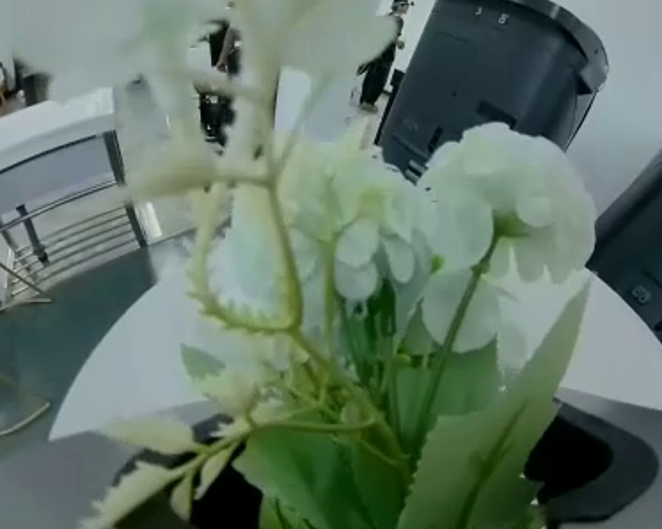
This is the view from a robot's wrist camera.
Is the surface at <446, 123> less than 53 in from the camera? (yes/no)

yes

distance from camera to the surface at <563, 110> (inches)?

about 19.9 in

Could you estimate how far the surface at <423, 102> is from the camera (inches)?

about 29.0 in

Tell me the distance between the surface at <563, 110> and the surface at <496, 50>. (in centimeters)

about 25.8 cm

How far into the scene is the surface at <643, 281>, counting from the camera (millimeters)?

about 408 mm

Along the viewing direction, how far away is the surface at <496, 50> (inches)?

about 19.6 in

